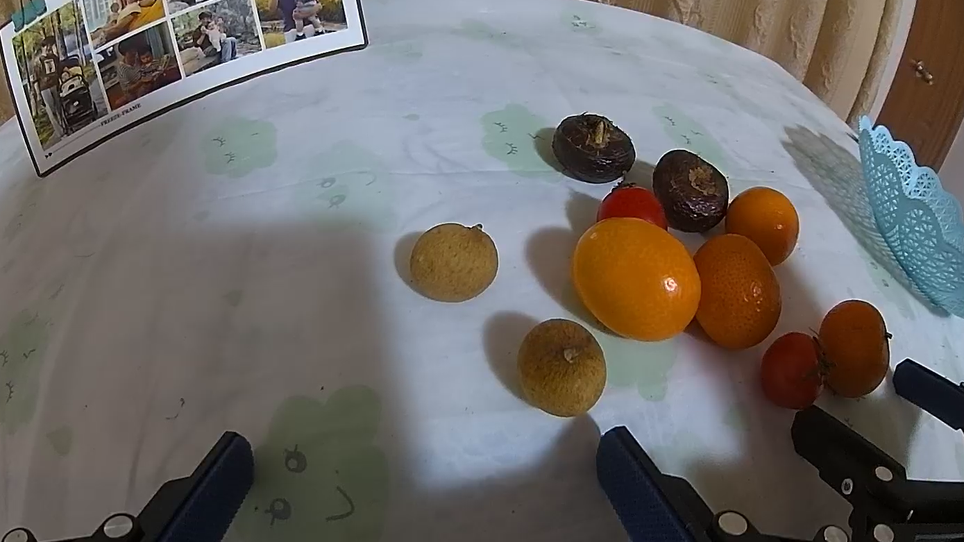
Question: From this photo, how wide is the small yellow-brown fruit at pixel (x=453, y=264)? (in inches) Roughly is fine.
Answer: 1

